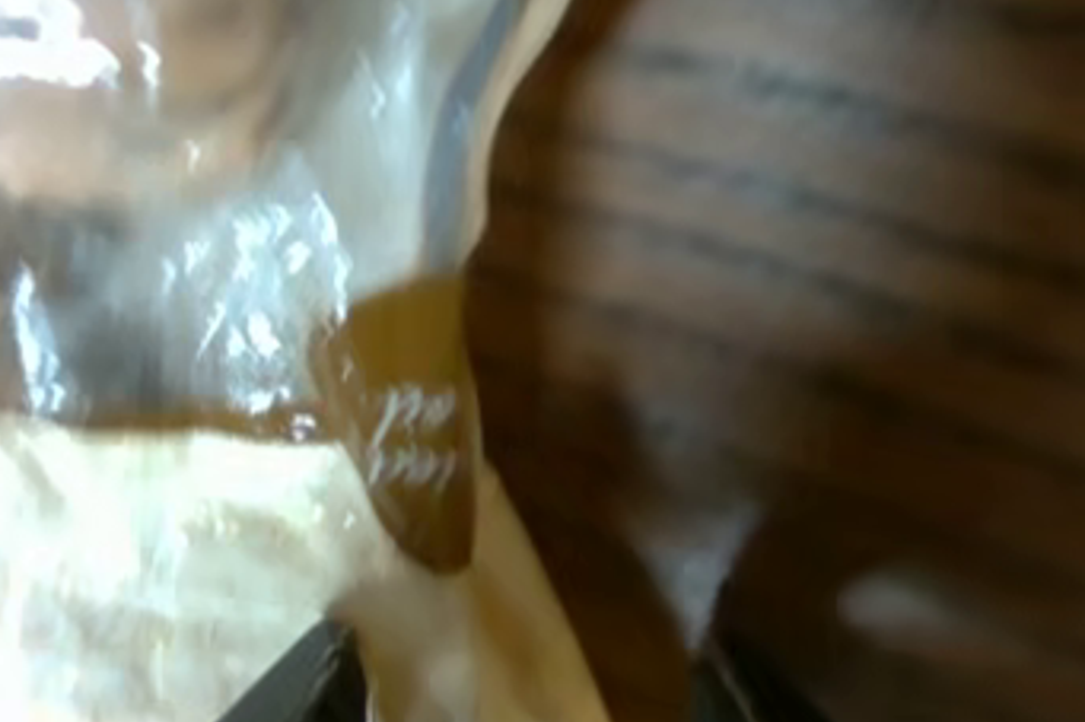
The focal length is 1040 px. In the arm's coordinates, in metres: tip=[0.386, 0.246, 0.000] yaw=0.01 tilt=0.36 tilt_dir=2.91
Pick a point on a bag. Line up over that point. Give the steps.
Bag: at (33, 23)
Spot straight below the gripper: (551, 621)
Error right in the picture ≈ -0.054 m
Error up in the picture ≈ 0.057 m
Picture right, in the arm's axes = (cos(yaw), sin(yaw)) = (cos(0.01), sin(0.01)) = (1.000, 0.010)
Picture up, in the arm's axes = (-sin(yaw), cos(yaw)) = (-0.010, 1.000)
Move = error right · picture right + error up · picture up = -0.054 · (1.000, 0.010) + 0.057 · (-0.010, 1.000) = (-0.055, 0.056) m
Target = tip + move = (0.386, 0.246) + (-0.055, 0.056) = (0.331, 0.302) m
Distance to move = √((-0.055)² + 0.056²) = 0.078 m
Lined up to begin with (within 0.02 m)? 0.078 ≥ 0.02, so no
